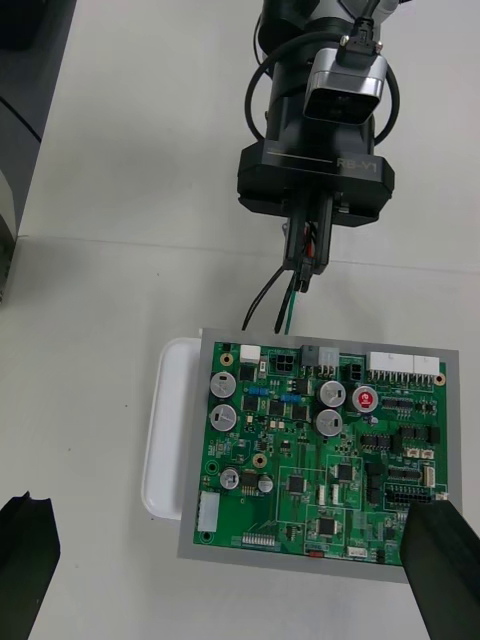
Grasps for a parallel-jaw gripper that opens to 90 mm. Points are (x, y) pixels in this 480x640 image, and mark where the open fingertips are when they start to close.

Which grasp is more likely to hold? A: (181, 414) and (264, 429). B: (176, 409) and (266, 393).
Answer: A

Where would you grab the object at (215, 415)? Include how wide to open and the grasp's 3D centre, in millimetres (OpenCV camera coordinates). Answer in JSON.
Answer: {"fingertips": [[184, 416], [262, 420]], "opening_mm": 54, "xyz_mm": [-8, 68, 276]}

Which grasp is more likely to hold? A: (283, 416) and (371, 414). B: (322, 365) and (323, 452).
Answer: B

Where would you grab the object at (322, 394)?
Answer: [[318, 457], [335, 361]]

